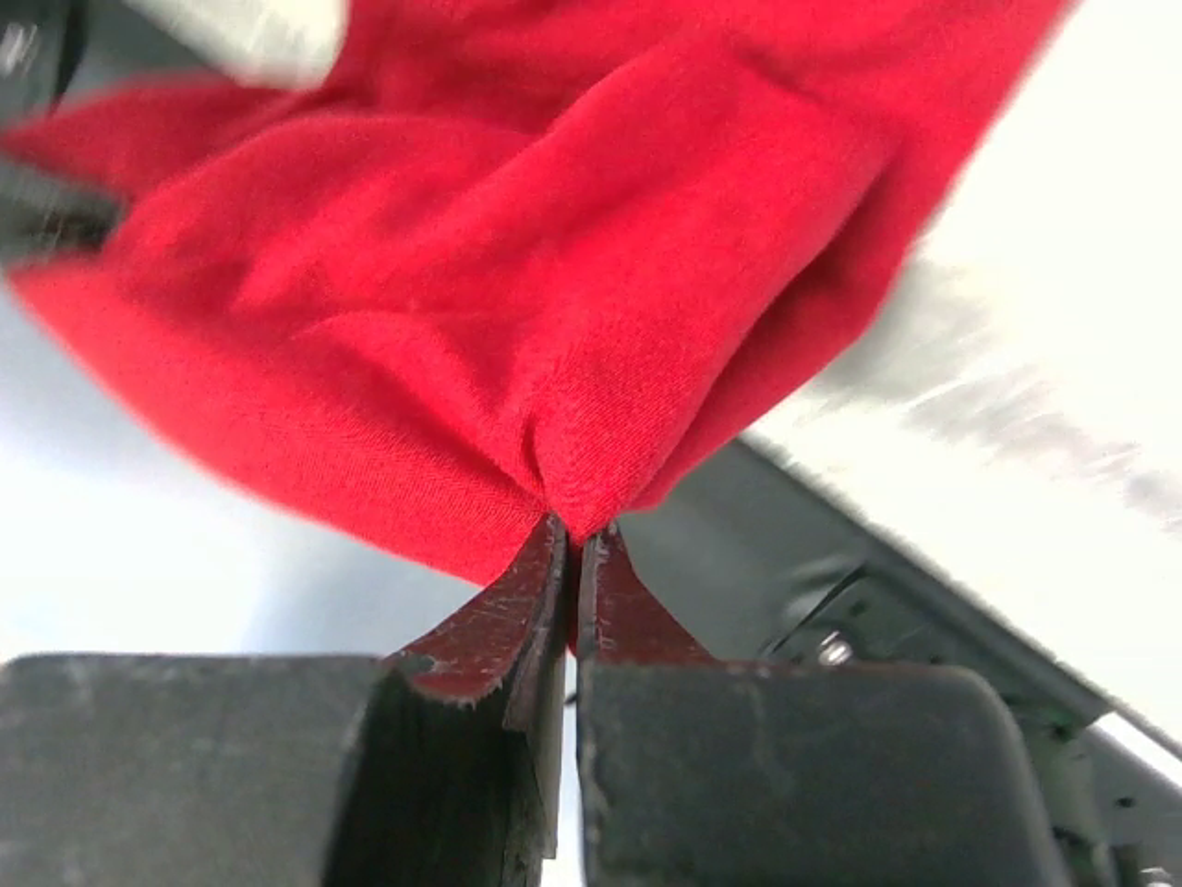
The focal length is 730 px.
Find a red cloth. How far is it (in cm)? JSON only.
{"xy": [457, 291], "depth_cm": 18.7}
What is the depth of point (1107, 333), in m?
0.247
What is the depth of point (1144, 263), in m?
0.235
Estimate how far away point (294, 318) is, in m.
0.172
